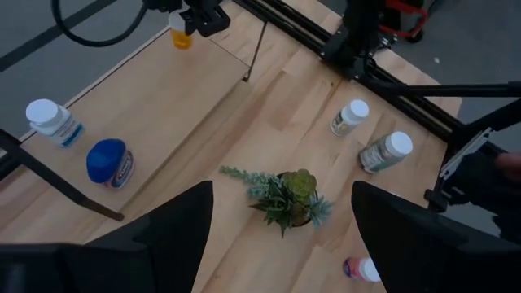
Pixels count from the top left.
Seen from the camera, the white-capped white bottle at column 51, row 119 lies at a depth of 37.7 cm.
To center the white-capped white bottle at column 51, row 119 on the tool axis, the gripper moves 31.5 cm left and 3.3 cm down.
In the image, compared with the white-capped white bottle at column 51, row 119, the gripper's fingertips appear lower.
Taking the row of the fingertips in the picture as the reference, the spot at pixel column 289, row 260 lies below it.
